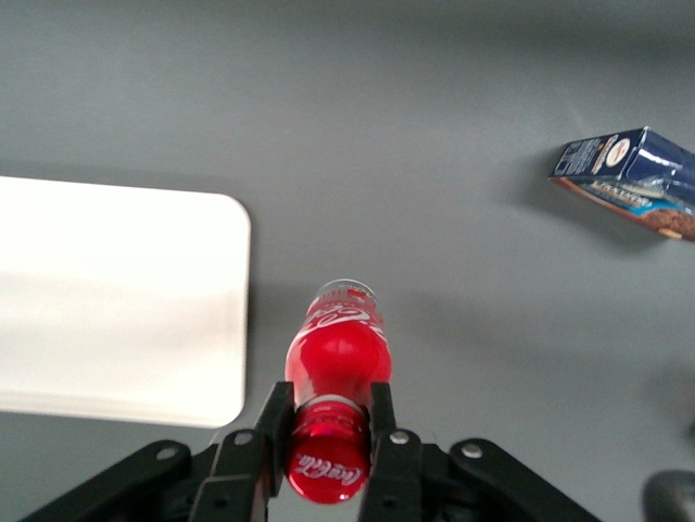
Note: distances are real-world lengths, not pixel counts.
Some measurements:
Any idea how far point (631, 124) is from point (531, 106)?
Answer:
Approx. 11.0 centimetres.
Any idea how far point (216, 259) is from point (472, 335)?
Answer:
Approx. 29.9 centimetres.
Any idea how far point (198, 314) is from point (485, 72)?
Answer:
Approx. 40.4 centimetres.
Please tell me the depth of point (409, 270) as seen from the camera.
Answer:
Approx. 46.3 centimetres.
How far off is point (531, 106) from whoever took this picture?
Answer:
Approx. 43.5 centimetres.
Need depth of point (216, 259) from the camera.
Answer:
Approx. 45.7 centimetres.
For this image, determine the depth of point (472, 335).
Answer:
Approx. 47.6 centimetres.
